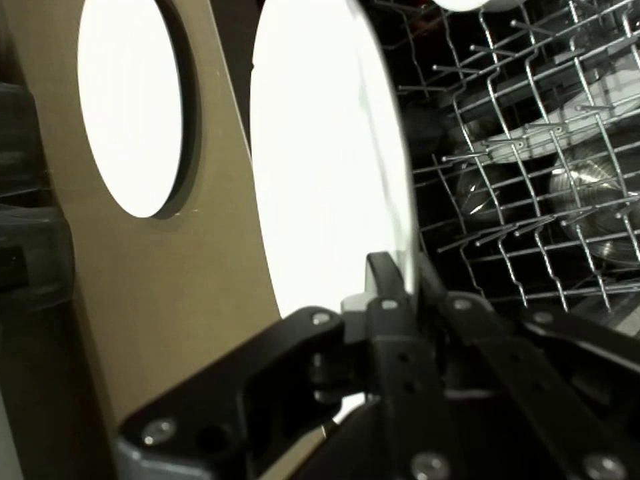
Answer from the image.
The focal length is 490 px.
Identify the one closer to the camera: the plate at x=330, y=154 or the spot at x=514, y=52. the plate at x=330, y=154
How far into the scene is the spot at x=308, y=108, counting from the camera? 21.7 centimetres, roughly.
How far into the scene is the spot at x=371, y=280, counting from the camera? I'd estimate 15.5 centimetres.
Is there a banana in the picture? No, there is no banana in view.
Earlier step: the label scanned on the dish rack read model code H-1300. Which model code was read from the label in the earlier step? H-1300
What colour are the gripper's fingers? Black
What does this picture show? A black robotic gripper is at a white plate beside a metal wire dish rack, with another white oval-looking item on a tan surface.
